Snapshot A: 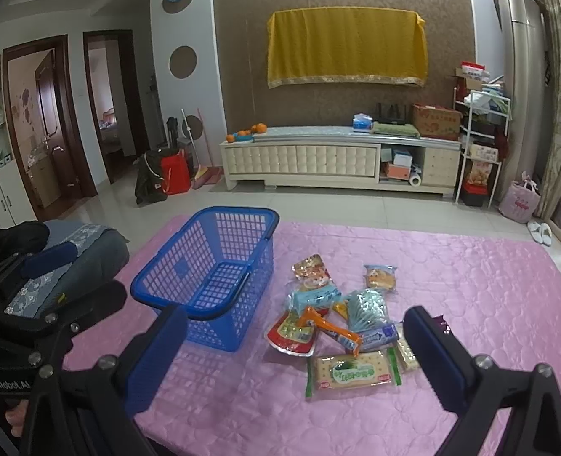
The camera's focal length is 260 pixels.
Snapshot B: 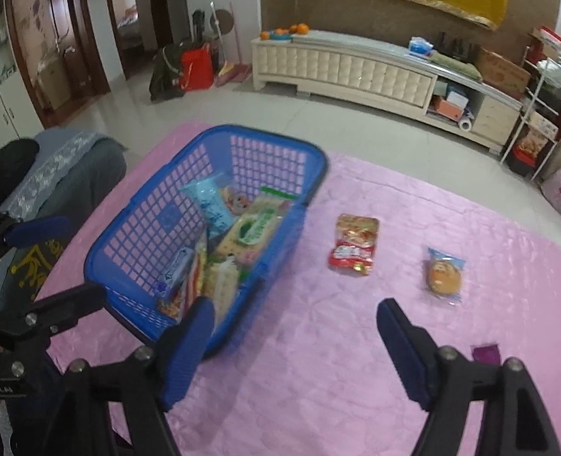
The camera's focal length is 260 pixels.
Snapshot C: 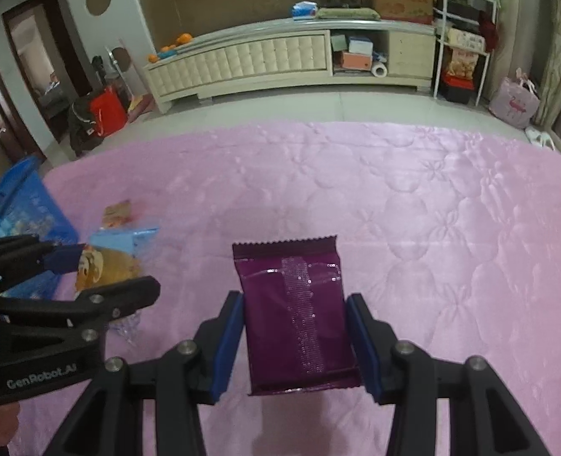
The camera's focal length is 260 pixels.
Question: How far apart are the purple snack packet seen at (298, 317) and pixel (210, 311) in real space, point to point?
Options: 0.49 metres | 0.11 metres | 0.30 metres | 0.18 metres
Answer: 0.11 metres

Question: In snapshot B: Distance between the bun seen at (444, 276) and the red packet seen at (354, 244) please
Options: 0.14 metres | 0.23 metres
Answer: 0.14 metres

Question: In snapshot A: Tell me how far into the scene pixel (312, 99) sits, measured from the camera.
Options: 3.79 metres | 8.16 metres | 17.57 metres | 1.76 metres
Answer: 1.76 metres

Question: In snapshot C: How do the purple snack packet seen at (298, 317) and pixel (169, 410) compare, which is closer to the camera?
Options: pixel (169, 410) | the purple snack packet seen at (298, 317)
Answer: pixel (169, 410)

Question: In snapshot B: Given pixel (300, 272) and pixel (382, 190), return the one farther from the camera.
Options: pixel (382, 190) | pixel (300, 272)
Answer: pixel (382, 190)

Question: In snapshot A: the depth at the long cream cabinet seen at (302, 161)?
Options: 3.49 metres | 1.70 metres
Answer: 1.70 metres

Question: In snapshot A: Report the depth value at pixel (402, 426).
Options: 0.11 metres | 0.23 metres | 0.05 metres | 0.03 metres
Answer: 0.23 metres

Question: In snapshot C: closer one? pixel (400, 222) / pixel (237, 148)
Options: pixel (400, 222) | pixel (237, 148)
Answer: pixel (400, 222)

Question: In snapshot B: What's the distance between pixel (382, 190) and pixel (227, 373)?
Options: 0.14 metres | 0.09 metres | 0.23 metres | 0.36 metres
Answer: 0.36 metres

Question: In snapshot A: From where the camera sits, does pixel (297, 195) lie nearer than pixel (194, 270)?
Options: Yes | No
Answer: No

